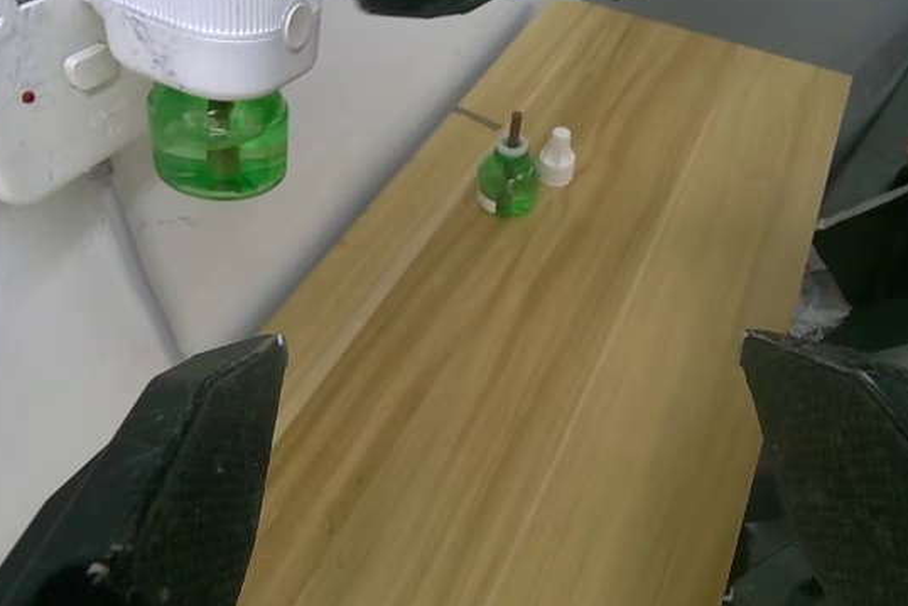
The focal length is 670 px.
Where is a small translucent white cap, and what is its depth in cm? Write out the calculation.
Location: (556, 159)
Edge pixels: (556, 129), (556, 186)
Apparent span = 186 - 129 = 57 px
Real span ≈ 4.1 cm
Distance = focal length * real span / apparent span = 670 * 4.1 / 57 = 48.2 cm
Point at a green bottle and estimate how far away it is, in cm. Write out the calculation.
Location: (218, 151)
Edge pixels: (153, 140), (286, 149)
Apparent span = sqrt((286 - 153)^2 + (149 - 140)^2) = 133 px
Real span ≈ 4.1 cm
Distance = focal length * real span / apparent span = 670 * 4.1 / 133 = 20.7 cm
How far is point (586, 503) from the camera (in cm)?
34.8
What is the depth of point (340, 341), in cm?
40.5
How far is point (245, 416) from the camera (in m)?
0.083
